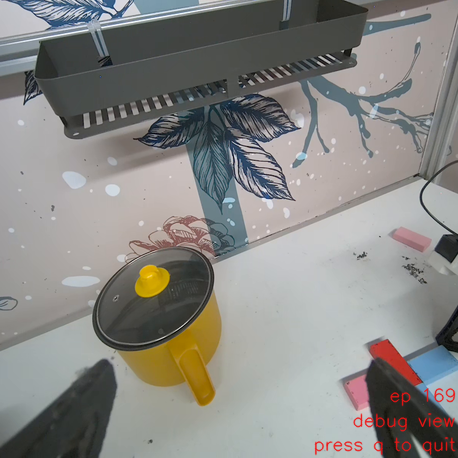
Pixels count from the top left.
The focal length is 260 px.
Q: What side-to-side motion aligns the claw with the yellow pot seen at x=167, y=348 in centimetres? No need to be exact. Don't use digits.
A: Left by nine centimetres
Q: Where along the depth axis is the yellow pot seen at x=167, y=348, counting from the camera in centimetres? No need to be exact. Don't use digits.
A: Thirty-one centimetres
